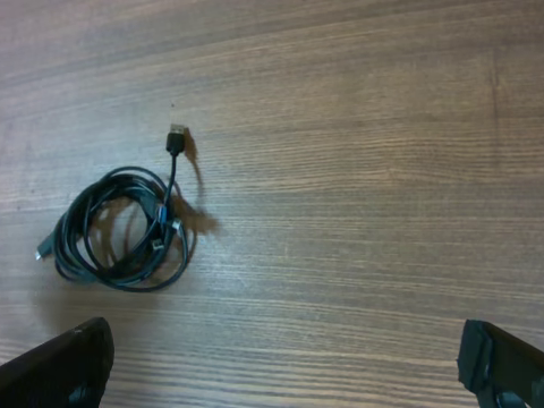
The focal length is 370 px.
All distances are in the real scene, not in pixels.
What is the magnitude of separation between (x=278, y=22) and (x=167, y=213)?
0.656ft

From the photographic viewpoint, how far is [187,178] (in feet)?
1.07

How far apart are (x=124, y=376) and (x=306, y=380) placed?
150 millimetres

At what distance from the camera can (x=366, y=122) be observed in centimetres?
28.5

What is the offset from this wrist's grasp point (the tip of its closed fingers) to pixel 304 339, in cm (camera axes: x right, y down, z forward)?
(1.8, 6.2, 16.6)

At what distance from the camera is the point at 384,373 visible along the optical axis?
23.9cm

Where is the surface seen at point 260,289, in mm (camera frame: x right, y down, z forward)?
(-9, 65, 281)

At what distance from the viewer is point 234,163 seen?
31.4 cm

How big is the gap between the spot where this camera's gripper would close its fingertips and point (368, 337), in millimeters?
174

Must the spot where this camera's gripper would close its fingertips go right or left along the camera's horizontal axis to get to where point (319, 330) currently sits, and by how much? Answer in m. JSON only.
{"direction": "right", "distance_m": 0.029}

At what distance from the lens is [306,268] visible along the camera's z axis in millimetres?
273

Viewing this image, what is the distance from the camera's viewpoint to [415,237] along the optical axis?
25.3 cm

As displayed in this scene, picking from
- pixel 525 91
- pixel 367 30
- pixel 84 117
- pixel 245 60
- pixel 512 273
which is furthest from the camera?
pixel 84 117

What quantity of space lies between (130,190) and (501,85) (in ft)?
1.01

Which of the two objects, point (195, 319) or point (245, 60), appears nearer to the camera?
point (195, 319)

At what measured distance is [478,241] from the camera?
23.9 cm

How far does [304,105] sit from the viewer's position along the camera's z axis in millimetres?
306

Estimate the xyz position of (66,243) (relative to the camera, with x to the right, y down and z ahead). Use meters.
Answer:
(-0.176, 0.034, 0.324)

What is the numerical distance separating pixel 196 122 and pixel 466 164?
22.7 centimetres

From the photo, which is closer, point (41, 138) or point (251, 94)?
point (251, 94)

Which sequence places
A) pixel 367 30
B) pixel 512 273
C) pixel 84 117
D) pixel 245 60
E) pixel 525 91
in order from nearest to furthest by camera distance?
1. pixel 512 273
2. pixel 525 91
3. pixel 367 30
4. pixel 245 60
5. pixel 84 117

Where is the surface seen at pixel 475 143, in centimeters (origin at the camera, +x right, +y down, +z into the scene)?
(14.6, -4.4, 25.5)

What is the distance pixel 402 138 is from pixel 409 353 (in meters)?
0.15

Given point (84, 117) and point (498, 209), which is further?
point (84, 117)

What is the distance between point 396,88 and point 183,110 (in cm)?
19.1

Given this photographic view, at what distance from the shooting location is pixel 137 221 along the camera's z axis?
13.05 inches

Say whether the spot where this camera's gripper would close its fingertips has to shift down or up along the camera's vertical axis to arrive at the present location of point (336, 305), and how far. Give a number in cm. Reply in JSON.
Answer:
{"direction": "down", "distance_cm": 3.8}
